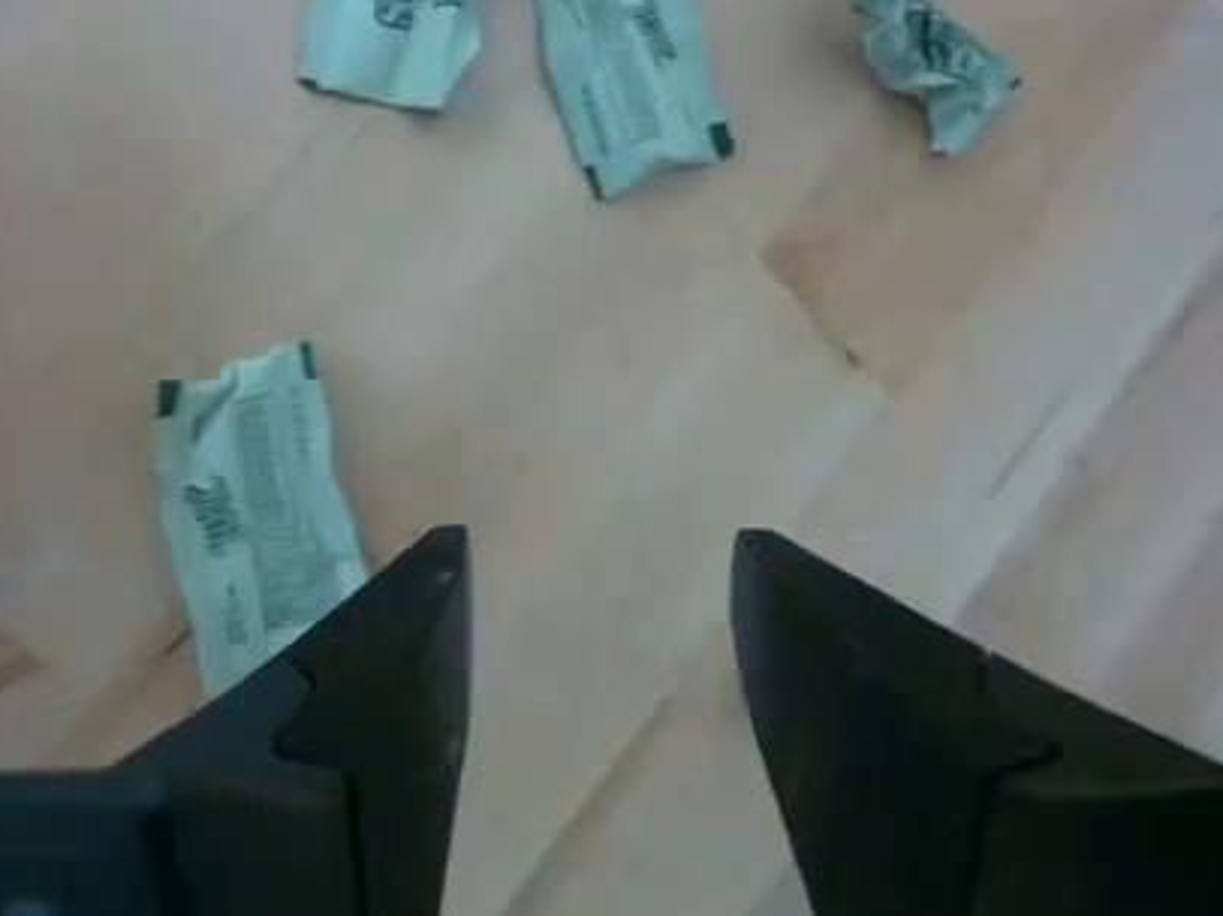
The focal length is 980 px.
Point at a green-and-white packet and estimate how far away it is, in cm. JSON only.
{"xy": [263, 546], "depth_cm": 16.9}
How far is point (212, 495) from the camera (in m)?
0.166
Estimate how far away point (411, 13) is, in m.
0.171
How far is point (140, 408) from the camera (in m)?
0.166
